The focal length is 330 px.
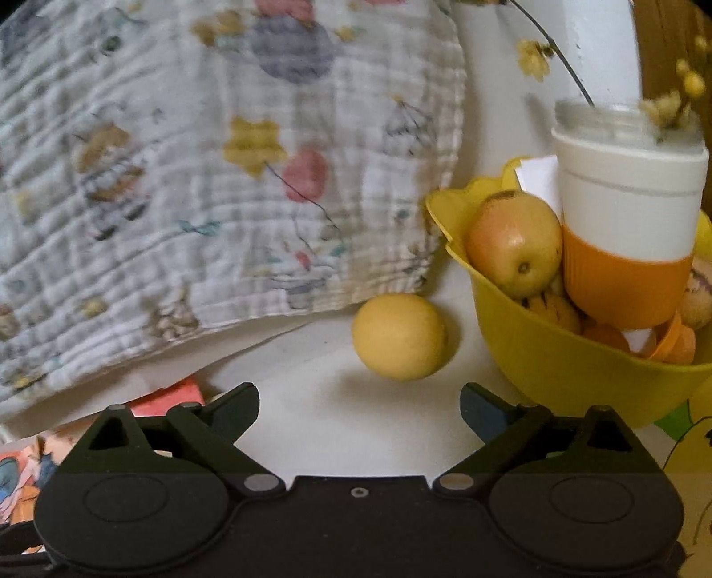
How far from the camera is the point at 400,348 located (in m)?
0.19

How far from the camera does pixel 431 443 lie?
0.578ft

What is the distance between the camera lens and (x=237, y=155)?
0.14 metres

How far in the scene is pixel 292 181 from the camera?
0.493 feet

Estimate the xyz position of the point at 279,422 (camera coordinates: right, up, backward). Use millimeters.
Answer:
(-53, -76, -206)

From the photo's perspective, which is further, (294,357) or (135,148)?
(294,357)

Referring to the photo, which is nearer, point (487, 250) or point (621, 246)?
point (621, 246)

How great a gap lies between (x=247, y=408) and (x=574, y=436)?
10.6 cm

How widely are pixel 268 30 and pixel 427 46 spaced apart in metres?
0.08

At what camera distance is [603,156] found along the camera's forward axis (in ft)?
0.31

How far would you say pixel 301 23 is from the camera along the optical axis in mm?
106

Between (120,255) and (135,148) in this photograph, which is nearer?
(135,148)

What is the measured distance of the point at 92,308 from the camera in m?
0.14

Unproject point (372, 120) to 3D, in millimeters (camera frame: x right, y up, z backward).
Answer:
(6, 91, -144)

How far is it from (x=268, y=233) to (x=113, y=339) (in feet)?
0.37

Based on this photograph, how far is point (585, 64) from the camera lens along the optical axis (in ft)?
0.61

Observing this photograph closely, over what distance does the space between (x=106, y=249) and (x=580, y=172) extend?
0.745ft
